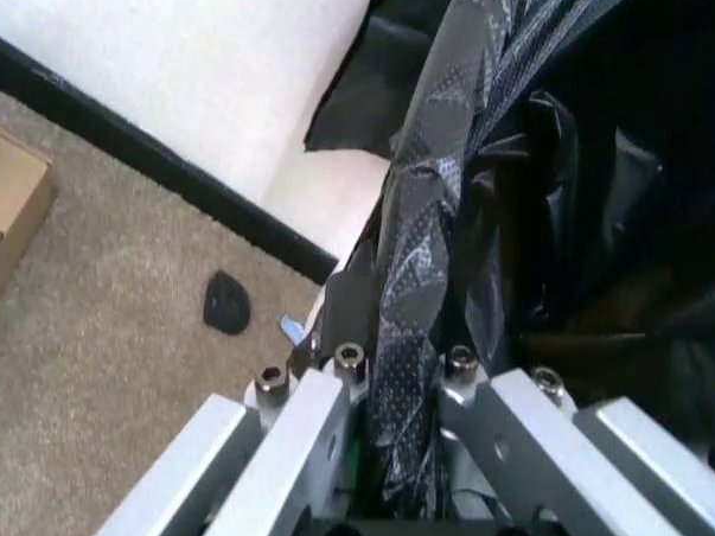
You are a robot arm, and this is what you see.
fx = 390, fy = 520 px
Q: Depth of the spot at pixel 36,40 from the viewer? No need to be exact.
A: 37 cm
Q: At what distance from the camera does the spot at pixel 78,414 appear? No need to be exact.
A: 35 cm
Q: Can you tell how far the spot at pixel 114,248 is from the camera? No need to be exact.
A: 42 cm
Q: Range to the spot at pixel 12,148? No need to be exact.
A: 34 cm
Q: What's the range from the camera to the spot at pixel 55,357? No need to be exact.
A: 36 cm
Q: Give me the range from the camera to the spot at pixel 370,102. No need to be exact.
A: 33 cm
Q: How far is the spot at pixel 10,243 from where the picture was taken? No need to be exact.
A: 33 cm
